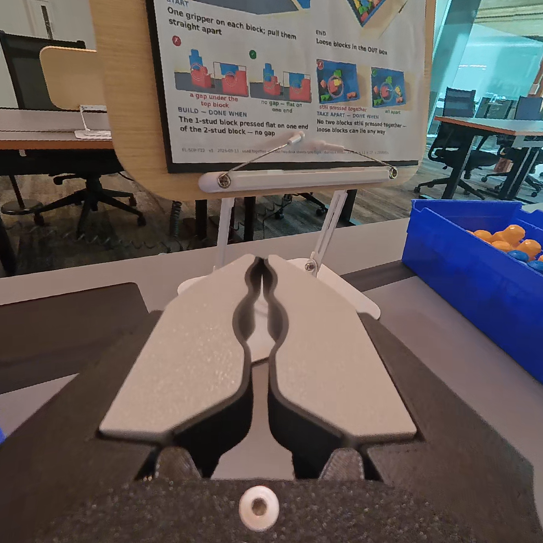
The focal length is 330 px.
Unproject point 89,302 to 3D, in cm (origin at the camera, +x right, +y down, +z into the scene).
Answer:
(-21.4, 3.8, 37.8)

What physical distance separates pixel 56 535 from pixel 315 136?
1.082ft

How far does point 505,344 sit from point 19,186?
130.98 inches

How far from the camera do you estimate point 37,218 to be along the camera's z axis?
2.047m

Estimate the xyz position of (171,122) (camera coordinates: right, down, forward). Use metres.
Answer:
(-0.077, -0.113, 0.254)

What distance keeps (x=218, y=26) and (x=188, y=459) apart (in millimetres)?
303

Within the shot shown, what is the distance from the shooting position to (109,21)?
0.751ft

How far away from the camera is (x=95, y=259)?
1.793m

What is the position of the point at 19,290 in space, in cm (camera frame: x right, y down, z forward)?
(-30.1, 2.3, 38.4)

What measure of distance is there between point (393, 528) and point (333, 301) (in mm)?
61

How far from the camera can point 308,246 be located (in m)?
0.570

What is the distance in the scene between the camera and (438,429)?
0.211 ft

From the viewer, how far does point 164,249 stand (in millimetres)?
1964

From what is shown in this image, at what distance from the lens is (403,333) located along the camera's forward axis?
391 mm

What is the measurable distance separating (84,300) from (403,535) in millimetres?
413

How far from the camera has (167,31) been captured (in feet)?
0.796

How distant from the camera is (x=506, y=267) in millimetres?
362
